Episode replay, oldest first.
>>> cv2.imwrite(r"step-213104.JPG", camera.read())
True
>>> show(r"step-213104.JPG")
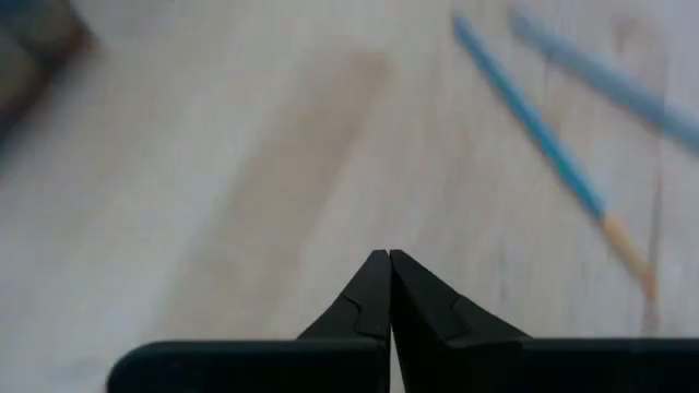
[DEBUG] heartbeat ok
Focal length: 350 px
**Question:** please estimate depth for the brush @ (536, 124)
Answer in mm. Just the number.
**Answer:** 168

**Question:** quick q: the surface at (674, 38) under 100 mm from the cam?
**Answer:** no

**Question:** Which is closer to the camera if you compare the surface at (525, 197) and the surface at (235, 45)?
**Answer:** surface at (525, 197)

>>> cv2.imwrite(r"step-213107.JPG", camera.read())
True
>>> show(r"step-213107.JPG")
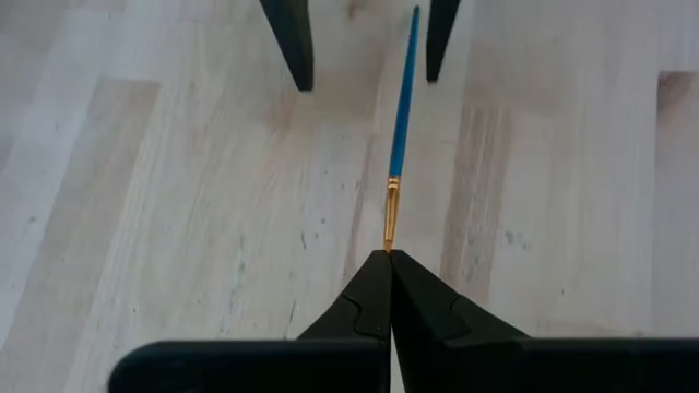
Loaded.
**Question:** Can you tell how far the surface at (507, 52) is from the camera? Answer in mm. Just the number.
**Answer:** 190

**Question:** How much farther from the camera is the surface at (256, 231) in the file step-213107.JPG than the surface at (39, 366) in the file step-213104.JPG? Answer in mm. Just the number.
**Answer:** 57

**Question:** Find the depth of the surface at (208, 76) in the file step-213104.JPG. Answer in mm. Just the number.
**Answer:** 183

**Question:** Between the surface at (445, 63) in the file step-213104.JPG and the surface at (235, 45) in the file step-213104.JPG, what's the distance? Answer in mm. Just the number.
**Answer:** 112

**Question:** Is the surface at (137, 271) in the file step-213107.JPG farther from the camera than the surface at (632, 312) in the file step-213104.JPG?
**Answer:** yes

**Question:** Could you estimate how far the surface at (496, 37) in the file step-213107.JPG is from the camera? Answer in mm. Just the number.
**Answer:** 193

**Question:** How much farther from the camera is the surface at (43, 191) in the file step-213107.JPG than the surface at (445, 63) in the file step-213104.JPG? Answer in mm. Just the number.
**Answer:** 36

